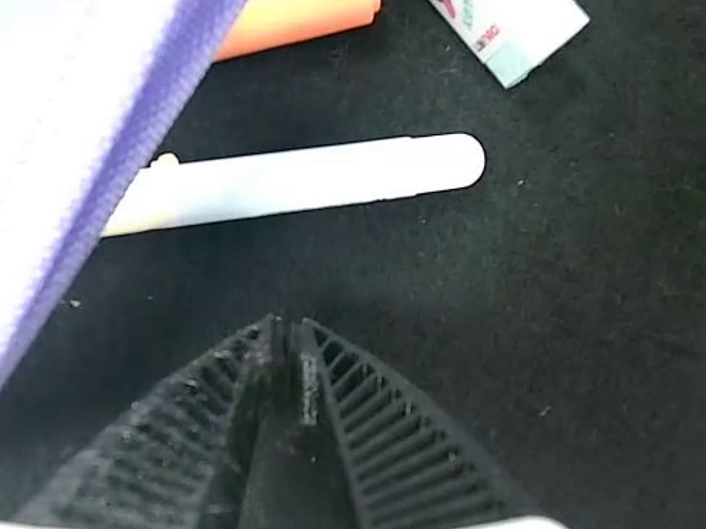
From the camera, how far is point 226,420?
0.105 metres

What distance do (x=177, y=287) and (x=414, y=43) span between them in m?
0.080

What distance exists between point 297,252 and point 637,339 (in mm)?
86

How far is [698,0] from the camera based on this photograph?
16.6 cm

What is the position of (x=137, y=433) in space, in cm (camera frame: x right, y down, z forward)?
(-3.3, 2.6, 10.0)

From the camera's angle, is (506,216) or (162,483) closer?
(162,483)

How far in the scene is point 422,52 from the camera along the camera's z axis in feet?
0.515

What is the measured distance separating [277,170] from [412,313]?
0.047 metres

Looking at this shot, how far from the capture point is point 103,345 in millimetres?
146

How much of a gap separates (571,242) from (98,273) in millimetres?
112

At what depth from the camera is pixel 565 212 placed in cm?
16.1

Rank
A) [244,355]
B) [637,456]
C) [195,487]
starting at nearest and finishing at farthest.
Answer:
[195,487], [244,355], [637,456]

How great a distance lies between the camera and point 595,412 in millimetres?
161

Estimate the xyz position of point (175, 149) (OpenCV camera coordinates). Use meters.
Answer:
(-0.041, -0.026, 0.148)

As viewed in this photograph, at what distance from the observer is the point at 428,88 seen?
6.16 inches

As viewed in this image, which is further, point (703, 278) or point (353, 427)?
point (703, 278)

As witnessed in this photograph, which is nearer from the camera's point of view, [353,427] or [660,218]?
[353,427]

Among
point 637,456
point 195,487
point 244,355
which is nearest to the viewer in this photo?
point 195,487

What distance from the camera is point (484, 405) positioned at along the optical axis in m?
0.157

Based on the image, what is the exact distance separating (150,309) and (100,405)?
0.024m

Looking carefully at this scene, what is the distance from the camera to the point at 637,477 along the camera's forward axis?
0.534 feet

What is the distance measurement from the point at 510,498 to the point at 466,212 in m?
0.081

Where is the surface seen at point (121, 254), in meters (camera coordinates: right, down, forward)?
(-0.053, -0.002, 0.147)
